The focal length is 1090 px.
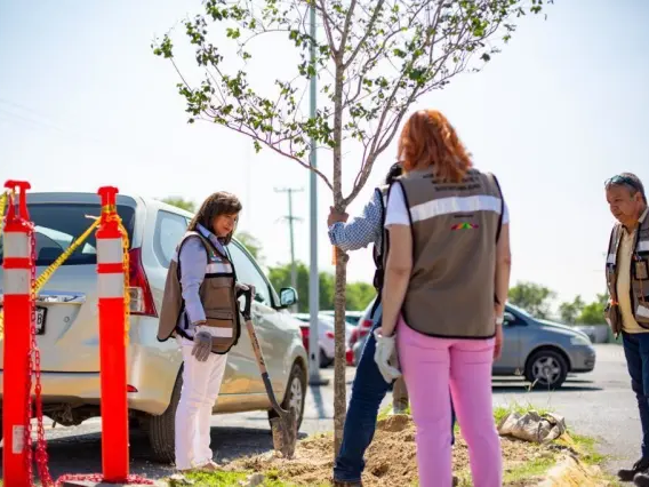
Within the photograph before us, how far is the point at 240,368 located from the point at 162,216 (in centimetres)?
141

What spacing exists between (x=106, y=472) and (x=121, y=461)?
80mm

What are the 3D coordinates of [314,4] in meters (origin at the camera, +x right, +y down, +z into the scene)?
(-0.06, -1.54, 7.01)

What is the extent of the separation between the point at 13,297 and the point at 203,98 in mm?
2791

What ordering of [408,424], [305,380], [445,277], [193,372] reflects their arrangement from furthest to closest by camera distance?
[305,380], [408,424], [193,372], [445,277]

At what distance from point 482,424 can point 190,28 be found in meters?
3.69

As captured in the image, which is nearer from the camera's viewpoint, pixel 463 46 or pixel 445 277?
pixel 445 277

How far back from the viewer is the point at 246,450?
358 inches

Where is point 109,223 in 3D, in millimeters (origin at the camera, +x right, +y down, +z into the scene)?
(-950, -88, 4790)

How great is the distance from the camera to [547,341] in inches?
694

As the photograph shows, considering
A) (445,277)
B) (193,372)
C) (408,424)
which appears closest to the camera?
(445,277)

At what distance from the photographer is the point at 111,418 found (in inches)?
184

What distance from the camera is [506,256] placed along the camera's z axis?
15.4 feet

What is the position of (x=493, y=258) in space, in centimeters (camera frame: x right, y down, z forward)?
(70, 6, 451)

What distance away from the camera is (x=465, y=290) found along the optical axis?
437 centimetres

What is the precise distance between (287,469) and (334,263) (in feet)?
4.23

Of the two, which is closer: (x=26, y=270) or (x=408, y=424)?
(x=26, y=270)

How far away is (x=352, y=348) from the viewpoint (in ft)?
64.3

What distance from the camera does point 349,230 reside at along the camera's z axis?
16.1ft

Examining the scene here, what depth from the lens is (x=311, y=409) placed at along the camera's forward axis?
1448 centimetres

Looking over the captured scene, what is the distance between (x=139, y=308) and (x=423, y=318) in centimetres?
322

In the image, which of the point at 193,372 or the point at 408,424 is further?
the point at 408,424

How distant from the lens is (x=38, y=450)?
4.69 meters
